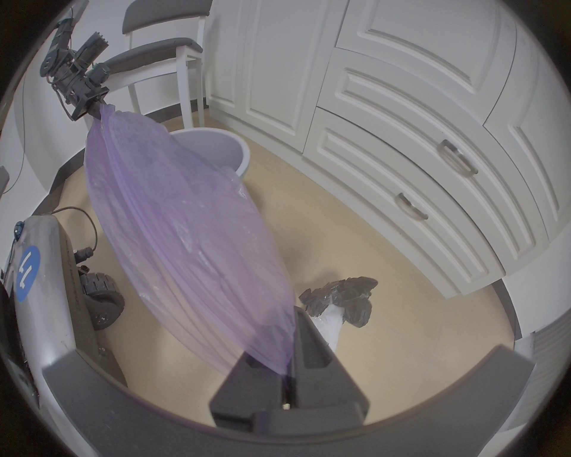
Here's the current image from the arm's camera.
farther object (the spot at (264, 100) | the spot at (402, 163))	the spot at (264, 100)
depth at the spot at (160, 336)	223 mm
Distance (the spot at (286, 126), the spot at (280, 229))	392 mm
